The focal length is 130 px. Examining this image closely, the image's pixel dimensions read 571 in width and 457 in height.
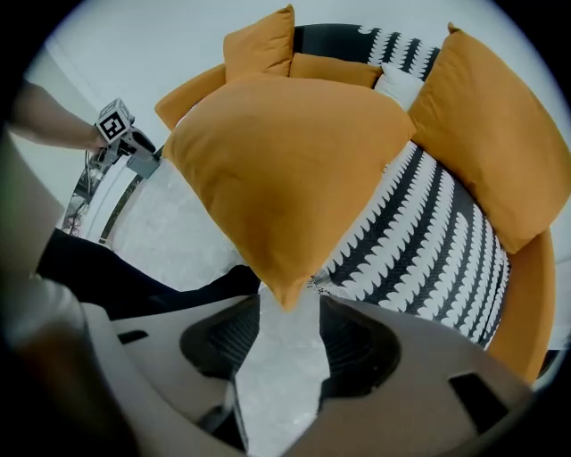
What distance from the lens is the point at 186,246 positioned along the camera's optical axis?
0.676 meters

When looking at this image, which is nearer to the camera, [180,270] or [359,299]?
[359,299]

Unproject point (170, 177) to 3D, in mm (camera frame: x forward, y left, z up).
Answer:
(924, 1027, 452)

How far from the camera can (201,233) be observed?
68.5 cm

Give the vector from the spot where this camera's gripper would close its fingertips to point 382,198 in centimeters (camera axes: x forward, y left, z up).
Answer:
(9.5, -17.0, 10.4)

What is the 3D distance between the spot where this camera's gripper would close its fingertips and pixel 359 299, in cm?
15.5

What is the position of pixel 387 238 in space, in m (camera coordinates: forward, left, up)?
(0.183, -0.158, -0.016)

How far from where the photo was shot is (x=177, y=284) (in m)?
0.617

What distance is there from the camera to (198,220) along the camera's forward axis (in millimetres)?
712

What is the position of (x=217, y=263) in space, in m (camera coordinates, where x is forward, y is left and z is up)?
(0.613, 0.349, -0.176)

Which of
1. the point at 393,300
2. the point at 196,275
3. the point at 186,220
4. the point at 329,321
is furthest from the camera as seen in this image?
the point at 186,220

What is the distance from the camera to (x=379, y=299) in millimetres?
172

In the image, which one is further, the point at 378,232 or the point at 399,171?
the point at 399,171

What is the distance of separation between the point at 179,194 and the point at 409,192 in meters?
1.212

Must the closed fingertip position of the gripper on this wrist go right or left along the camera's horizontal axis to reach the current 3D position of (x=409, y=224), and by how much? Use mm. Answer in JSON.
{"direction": "right", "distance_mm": 212}

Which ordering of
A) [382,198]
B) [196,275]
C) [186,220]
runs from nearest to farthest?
[382,198] → [196,275] → [186,220]

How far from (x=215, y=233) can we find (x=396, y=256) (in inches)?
29.28

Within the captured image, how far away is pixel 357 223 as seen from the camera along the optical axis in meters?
0.199

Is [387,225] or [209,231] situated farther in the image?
[209,231]

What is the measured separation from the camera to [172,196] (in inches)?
32.73

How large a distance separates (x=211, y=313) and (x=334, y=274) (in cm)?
18.0

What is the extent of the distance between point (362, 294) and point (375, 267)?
47mm

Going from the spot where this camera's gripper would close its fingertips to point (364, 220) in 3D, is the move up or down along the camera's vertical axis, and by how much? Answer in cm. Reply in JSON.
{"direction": "up", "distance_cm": 6.5}

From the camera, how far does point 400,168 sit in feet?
0.704

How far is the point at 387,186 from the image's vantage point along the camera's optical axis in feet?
0.675

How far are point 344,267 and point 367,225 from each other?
2.96 inches

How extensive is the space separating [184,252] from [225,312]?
0.828m
